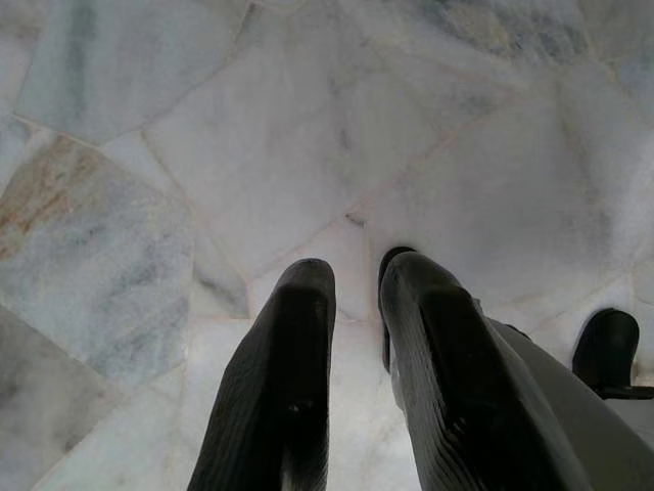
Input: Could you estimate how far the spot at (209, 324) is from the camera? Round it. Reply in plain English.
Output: The spot at (209, 324) appears at a camera distance of 67 cm.
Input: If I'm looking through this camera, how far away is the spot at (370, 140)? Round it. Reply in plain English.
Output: The distance between the camera and the spot at (370, 140) comes out to 64 cm.
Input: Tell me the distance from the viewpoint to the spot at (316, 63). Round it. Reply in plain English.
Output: From the viewpoint of this photo, the spot at (316, 63) is 65 cm away.
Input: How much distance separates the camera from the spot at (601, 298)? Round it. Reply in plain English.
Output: In camera coordinates, the spot at (601, 298) has a depth of 62 cm.
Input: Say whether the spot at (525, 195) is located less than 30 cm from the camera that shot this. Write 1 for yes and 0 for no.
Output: 0
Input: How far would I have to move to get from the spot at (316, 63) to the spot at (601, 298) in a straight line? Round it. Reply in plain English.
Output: Between the spot at (316, 63) and the spot at (601, 298), the distance is 56 cm.
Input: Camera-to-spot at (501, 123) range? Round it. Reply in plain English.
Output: Measured from the camera, the spot at (501, 123) is 63 cm away.
